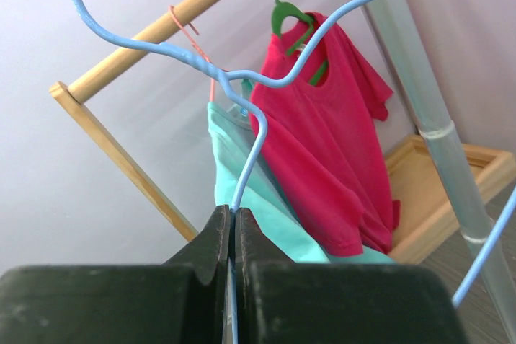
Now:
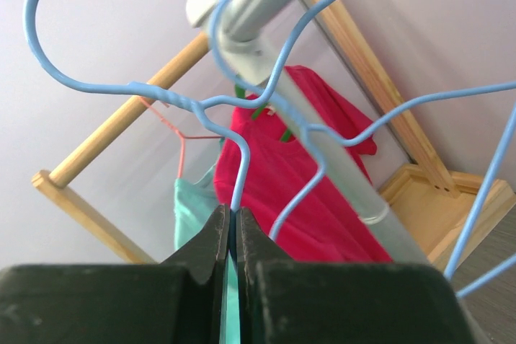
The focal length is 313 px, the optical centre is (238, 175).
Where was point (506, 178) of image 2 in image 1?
[513, 150]
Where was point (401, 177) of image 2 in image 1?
[406, 146]
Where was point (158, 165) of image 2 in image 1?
[172, 102]
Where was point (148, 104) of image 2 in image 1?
[180, 26]
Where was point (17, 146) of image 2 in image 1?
[25, 61]
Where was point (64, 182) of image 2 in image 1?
[84, 97]
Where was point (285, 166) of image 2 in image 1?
[313, 109]
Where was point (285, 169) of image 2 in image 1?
[313, 112]
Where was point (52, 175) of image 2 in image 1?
[71, 88]
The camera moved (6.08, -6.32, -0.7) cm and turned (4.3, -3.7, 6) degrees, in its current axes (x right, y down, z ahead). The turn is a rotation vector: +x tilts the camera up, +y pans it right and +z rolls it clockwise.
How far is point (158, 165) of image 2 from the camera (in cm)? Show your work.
Match in image 1: (172, 102)
Lens distortion: small
With the camera's turn undone = (172, 102) rotated by (-4.3, 3.7, -6) degrees = (188, 133)
Disparity in y = 133 − 165 = -32 px
Pixels from centre = 133 − 175 = -42 px
Depth = (focal length × move down − pixels from centre × move ahead) ÷ disparity = (313 × (-6.32) − (-42) × (-0.7)) ÷ (-32) = (-1978.16 − 29.4) ÷ (-32) = -2007.56 ÷ (-32) = 62.7 cm
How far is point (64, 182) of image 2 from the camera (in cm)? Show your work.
Match in image 1: (84, 97)
Lens distortion: small
With the camera's turn undone = (84, 97) rotated by (-4.3, 3.7, -6) degrees = (104, 138)
Disparity in y = 138 − 182 = -44 px
Pixels from centre = 138 − 175 = -37 px
Depth = (focal length × move down − pixels from centre × move ahead) ÷ disparity = (313 × (-6.32) − (-37) × (-0.7)) ÷ (-44) = (-1978.16 − 25.9) ÷ (-44) = -2004.06 ÷ (-44) = 45.5 cm
